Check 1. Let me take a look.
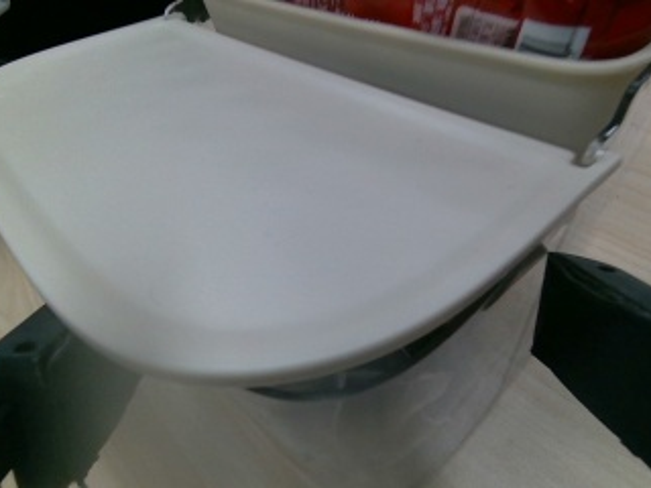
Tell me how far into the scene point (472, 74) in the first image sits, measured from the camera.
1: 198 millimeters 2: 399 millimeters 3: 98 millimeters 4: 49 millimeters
3: 98 millimeters
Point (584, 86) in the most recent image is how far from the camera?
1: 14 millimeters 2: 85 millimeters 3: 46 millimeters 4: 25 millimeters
2: 85 millimeters
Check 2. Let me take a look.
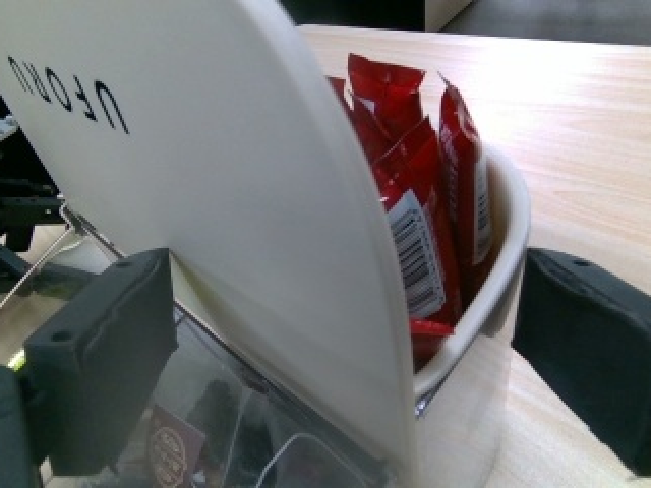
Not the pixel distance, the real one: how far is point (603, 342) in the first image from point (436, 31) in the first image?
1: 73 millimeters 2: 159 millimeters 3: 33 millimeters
1: 73 millimeters
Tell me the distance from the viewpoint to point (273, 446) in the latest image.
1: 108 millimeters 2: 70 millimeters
1: 108 millimeters
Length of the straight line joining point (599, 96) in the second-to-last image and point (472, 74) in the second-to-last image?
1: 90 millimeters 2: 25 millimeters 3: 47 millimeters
2: 25 millimeters
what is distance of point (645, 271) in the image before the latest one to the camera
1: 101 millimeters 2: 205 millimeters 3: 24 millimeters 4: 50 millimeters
2: 205 millimeters
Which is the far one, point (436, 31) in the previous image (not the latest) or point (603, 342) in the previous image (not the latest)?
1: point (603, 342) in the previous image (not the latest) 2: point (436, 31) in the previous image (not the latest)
2: point (436, 31) in the previous image (not the latest)
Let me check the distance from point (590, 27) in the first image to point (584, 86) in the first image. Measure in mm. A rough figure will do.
11 millimeters
